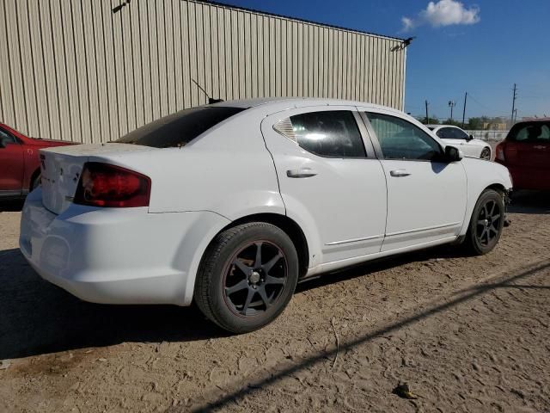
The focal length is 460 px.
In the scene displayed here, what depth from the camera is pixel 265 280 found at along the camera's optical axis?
3039 mm

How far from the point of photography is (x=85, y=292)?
2.50m

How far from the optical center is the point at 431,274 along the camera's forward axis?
13.8 ft

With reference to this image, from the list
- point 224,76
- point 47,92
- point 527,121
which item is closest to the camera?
point 527,121

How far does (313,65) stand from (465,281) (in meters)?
11.1

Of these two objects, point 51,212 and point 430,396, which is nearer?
point 430,396

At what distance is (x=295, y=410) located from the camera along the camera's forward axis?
222 centimetres

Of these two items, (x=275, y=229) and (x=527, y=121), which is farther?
(x=527, y=121)

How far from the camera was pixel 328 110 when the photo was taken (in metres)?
3.54

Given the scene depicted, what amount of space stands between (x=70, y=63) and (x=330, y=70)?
7577mm

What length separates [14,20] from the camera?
9414 mm

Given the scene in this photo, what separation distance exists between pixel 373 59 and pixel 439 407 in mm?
14647

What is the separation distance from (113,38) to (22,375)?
956 cm

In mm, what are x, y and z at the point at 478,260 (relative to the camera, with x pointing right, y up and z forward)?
(2045, -540, 4648)

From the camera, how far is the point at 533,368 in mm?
2582

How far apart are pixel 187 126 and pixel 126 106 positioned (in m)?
8.42

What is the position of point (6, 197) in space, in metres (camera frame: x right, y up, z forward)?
(-4.12, 0.14, 7.09)

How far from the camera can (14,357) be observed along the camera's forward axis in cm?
274

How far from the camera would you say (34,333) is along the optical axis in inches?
120

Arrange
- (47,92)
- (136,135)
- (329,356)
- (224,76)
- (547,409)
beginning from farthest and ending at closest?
(224,76) → (47,92) → (136,135) → (329,356) → (547,409)

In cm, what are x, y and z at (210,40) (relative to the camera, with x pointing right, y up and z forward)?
(-164, 426, 1184)

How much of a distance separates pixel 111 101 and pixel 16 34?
7.28ft
